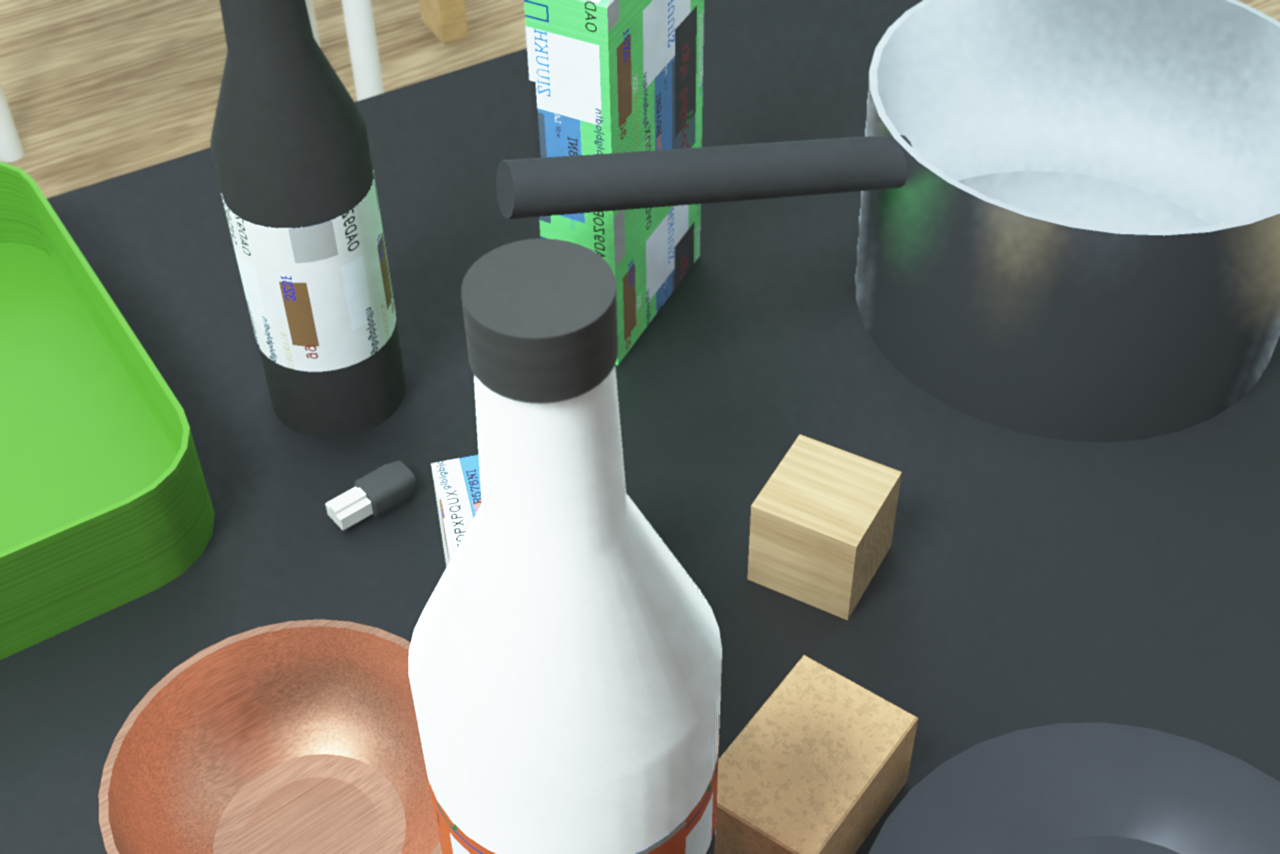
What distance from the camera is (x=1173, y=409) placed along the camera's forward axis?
69.8 cm

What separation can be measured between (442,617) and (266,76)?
29.6 cm

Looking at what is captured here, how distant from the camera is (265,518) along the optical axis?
0.682 metres

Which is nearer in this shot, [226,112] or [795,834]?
[795,834]

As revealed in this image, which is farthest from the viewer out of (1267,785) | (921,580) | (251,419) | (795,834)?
(251,419)

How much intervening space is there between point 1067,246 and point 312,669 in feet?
1.071

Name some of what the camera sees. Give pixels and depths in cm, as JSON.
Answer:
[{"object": "plug", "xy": [373, 494], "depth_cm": 67.3}, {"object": "bottle", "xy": [562, 599], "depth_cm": 35.5}]

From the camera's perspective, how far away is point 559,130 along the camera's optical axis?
667 mm

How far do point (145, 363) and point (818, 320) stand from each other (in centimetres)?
30.1

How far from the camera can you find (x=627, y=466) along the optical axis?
700 mm

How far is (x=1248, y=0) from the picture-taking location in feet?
7.317

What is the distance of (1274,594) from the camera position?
0.646 metres

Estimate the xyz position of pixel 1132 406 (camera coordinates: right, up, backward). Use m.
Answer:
(0.207, 0.009, -0.692)

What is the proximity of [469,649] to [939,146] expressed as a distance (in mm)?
516

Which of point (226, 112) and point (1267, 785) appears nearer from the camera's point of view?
point (1267, 785)

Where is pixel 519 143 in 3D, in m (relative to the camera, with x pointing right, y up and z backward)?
(-0.064, 0.150, -0.869)

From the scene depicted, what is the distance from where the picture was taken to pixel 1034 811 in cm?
56.9

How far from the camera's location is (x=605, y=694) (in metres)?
0.366
